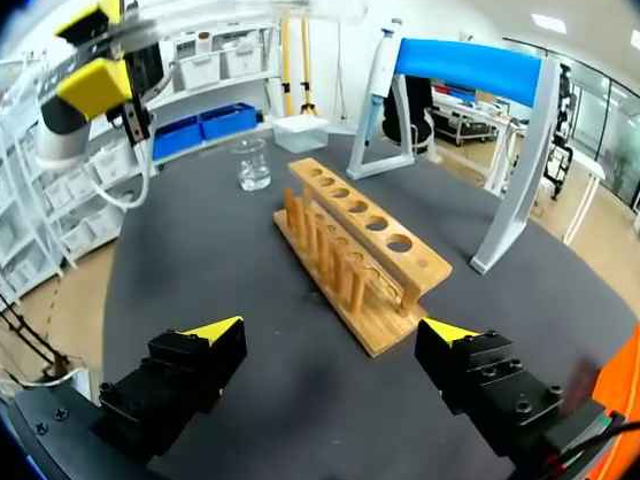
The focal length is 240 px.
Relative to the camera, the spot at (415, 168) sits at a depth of 474 millimeters.
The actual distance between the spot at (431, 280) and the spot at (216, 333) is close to 138 millimeters.
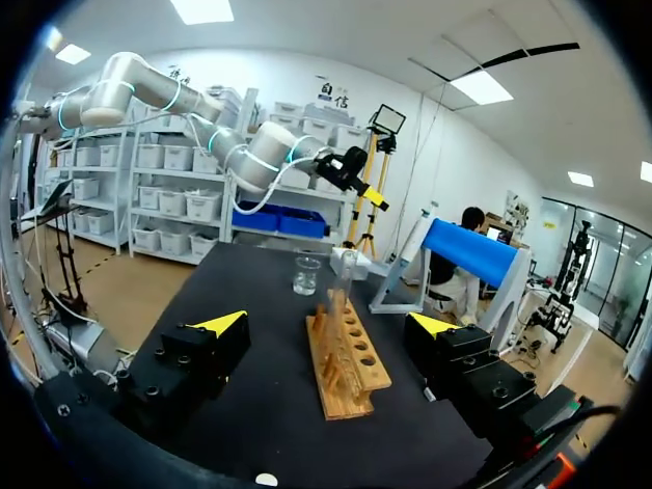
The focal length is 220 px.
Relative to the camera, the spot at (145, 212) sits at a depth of 1639 millimeters.
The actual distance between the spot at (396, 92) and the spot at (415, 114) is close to 395 millimeters.
